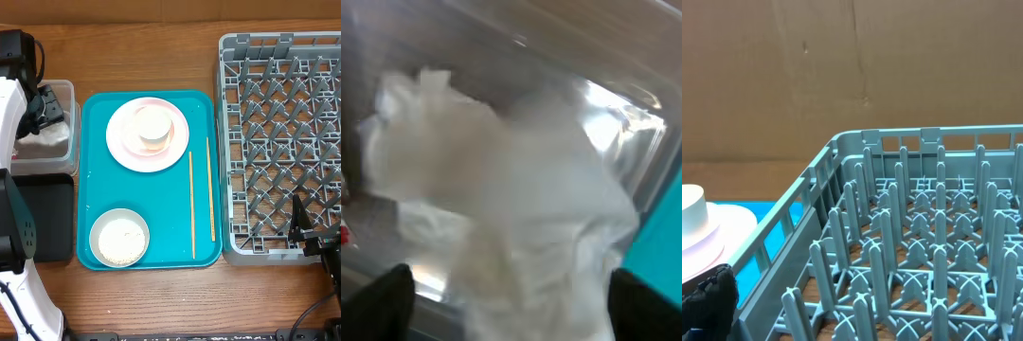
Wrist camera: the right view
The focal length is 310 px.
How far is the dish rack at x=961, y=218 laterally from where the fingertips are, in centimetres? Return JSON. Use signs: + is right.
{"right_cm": 10.1}

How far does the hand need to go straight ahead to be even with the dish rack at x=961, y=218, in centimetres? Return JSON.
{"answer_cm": 26.2}

